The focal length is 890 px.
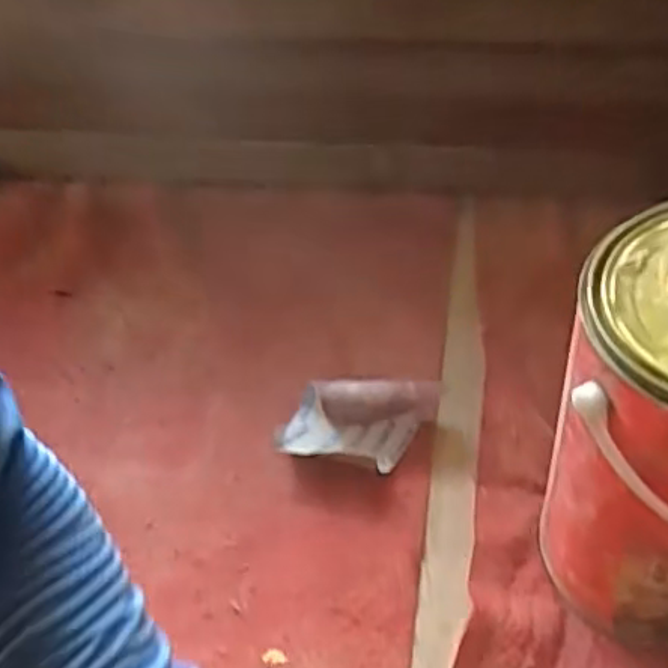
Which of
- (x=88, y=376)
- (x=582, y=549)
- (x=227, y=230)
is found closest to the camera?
(x=582, y=549)

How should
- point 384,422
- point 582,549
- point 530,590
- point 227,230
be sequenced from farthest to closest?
point 227,230 > point 384,422 > point 530,590 > point 582,549

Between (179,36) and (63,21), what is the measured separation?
0.333 ft

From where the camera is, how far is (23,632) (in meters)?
0.348

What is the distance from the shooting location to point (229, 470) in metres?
0.716

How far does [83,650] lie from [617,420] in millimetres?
291

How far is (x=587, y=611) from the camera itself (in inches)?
23.51

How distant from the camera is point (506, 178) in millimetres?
929

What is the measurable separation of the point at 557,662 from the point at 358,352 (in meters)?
0.322

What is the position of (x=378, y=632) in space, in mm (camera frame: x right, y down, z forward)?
(31, 211, 608)

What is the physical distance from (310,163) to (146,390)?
30.7cm

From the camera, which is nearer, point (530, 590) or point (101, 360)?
point (530, 590)

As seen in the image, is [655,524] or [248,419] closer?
[655,524]

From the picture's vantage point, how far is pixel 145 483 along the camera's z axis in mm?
714

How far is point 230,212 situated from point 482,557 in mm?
485

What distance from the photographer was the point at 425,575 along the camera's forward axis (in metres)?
0.632

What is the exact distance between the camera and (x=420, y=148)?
90.4cm

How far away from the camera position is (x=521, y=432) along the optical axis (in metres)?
0.696

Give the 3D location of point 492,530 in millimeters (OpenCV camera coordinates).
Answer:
(120, 150, 657)

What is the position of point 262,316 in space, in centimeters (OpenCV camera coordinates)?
(-6.8, -1.4, 84.8)

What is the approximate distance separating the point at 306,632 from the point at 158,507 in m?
0.167

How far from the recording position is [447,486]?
68.3 centimetres

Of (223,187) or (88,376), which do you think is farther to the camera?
(223,187)
